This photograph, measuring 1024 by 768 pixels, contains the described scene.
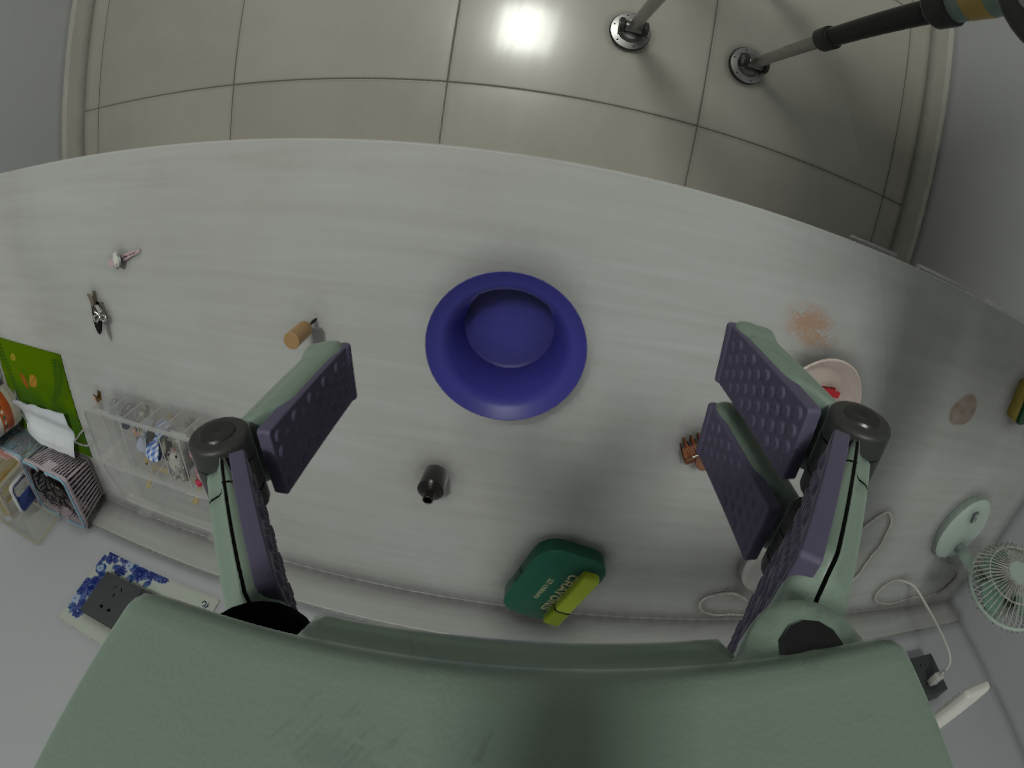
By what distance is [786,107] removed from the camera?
0.910 meters

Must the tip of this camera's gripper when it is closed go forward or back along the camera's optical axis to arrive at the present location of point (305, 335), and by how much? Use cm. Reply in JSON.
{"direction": "forward", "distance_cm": 28.4}

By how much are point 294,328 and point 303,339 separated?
1.4 centimetres

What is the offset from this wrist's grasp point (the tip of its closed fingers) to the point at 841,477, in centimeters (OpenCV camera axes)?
(4.7, 1.3, -6.8)

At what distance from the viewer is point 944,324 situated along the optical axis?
40.0 centimetres

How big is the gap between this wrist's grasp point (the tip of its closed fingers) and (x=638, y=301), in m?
0.325

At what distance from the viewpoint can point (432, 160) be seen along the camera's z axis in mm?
375

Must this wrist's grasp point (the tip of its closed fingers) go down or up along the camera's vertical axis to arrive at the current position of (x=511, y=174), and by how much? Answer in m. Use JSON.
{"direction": "up", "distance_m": 0.180}

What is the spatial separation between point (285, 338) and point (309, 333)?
27 millimetres

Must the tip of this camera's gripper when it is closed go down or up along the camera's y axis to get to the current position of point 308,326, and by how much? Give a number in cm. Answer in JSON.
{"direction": "up", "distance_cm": 5.6}

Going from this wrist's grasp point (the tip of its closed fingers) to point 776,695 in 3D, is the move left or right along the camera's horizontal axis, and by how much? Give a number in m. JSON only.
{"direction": "right", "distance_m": 0.017}

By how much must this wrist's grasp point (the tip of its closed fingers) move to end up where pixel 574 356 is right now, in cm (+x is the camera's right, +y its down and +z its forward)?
(4.7, -2.4, 26.4)

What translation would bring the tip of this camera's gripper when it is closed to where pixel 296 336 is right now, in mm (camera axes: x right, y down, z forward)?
(-201, -45, 270)

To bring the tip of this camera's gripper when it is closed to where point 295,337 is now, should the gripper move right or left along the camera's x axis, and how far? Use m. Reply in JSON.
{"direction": "left", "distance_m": 0.202}

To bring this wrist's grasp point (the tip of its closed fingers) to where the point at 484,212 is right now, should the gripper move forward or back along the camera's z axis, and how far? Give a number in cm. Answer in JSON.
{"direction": "forward", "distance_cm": 26.5}

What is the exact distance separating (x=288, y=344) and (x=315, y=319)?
0.053 metres

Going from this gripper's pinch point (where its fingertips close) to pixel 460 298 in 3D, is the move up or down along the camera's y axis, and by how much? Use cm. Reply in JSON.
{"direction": "up", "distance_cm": 7.0}

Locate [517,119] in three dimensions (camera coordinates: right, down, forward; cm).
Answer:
(1.3, -61.8, 99.4)

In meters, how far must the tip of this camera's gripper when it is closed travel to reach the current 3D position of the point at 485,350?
0.329

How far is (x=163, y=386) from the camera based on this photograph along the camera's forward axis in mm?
507
